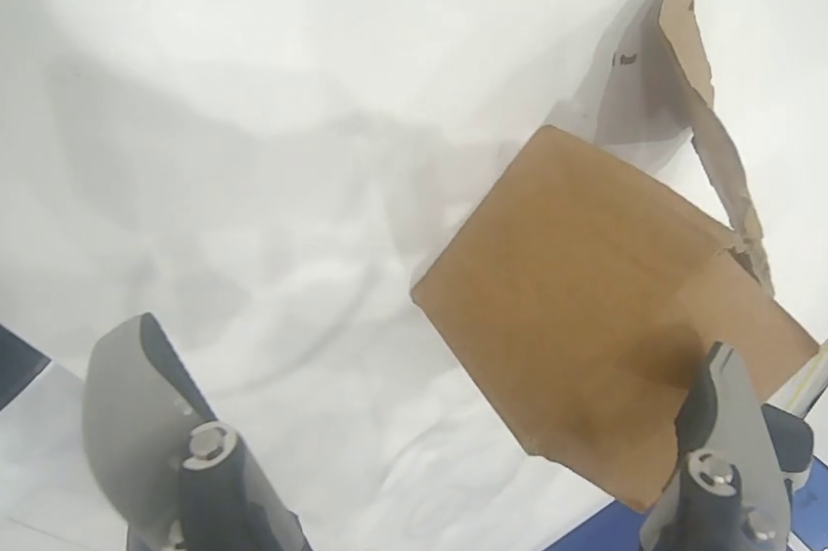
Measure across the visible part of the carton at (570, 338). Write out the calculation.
Real span ≈ 8.6 cm
Opposite edges: (493, 408), (708, 215)
Span in the image = √((708 - 493)² + (408 - 215)²) = 289 px
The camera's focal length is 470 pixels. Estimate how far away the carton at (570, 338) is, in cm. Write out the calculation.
Depth = focal length · real span / span in the image = 470 · 8.6 / 289 = 14.0 cm
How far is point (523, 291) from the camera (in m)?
0.15
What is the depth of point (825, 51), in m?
0.22
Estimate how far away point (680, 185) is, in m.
0.23
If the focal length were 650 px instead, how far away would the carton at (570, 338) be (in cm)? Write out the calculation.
Depth = focal length · real span / span in the image = 650 · 8.6 / 289 = 19.3 cm
